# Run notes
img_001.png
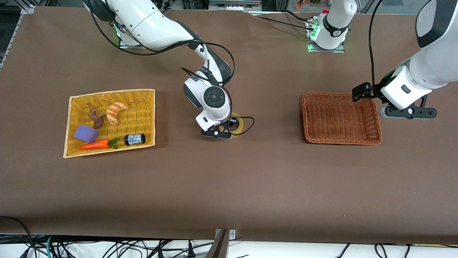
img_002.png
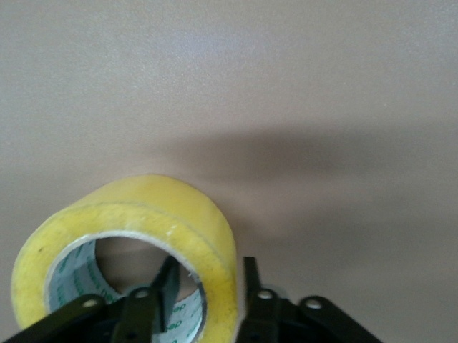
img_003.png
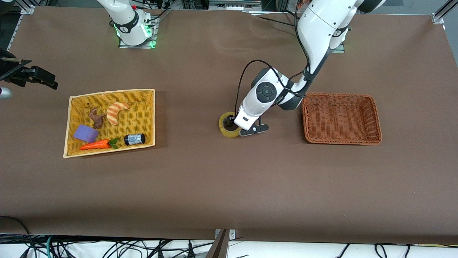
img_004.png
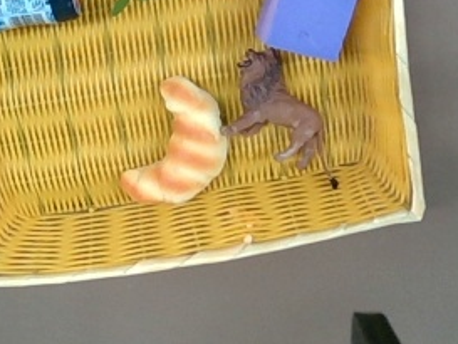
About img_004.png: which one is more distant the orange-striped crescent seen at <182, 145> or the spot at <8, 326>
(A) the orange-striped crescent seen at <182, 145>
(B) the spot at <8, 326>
(B)
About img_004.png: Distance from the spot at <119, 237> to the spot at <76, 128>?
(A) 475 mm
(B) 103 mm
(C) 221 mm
(B)
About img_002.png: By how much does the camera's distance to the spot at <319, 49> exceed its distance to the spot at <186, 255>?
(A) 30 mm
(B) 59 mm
(A)
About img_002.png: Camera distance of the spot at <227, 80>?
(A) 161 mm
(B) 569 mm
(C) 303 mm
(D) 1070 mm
(A)
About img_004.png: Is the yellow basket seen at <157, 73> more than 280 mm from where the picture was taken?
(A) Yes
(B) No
(A)
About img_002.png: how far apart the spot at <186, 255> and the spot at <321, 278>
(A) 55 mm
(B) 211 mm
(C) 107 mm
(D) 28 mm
(C)
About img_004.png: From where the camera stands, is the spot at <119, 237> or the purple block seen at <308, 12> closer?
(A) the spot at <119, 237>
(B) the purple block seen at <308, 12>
(B)
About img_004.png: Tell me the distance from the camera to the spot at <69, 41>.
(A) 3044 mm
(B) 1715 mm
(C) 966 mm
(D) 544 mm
(D)
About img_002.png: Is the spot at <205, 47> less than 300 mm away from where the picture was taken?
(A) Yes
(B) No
(A)
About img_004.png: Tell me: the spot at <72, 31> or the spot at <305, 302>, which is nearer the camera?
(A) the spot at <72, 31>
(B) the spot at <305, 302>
(A)
